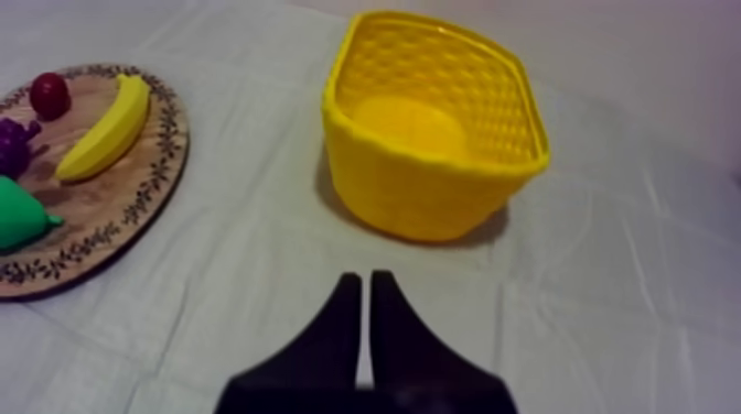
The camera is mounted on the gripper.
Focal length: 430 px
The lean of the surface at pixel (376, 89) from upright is 21°.
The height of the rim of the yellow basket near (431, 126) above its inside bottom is 10.6 cm.
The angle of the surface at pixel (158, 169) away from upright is 84°.
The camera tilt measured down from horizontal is 50°.
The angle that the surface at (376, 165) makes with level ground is 80°.
